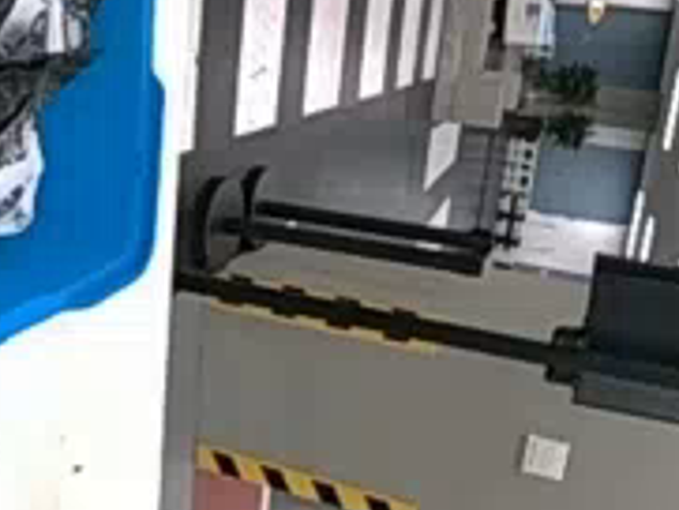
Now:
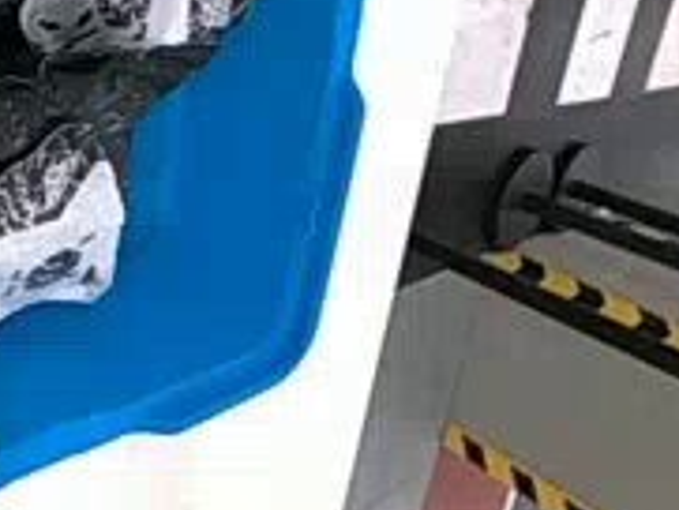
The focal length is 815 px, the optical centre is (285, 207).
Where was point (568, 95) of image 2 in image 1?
[242, 126]
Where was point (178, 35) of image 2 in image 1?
[59, 49]
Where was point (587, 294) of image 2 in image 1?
[292, 290]
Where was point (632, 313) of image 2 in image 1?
[330, 296]
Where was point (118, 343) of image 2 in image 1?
[35, 262]
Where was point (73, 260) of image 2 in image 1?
[19, 196]
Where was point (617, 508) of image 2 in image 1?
[355, 472]
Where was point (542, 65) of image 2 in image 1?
[217, 103]
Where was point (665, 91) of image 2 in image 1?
[318, 115]
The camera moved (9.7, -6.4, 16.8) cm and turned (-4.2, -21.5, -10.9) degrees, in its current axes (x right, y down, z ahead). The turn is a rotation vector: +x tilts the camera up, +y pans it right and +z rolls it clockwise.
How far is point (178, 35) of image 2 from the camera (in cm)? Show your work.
Match in image 1: (59, 49)
Lens distortion: small
With the camera's turn undone = (59, 49) rotated by (4.2, 21.5, 10.9) degrees = (407, -20)
Parallax in x = 407 − 178 = 229 px
Pixels from centre = 407 − 285 = 122 px
Depth = (focal length × move right − pixels from centre × move ahead) ÷ parallax = (815 × 9.7 − 122 × 16.8) ÷ 229 = (7905.5 − 2049.6) ÷ 229 = 5855.9 ÷ 229 = 25.6 cm
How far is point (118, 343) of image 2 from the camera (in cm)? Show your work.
Match in image 1: (35, 262)
Lens distortion: small
With the camera's turn undone = (35, 262) rotated by (4.2, 21.5, 10.9) degrees = (347, 183)
Parallax in x = 347 − 118 = 229 px
Pixels from centre = 347 − 285 = 62 px
Depth = (focal length × move right − pixels from centre × move ahead) ÷ parallax = (815 × 9.7 − 62 × 16.8) ÷ 229 = (7905.5 − 1041.6) ÷ 229 = 6863.9 ÷ 229 = 30.0 cm
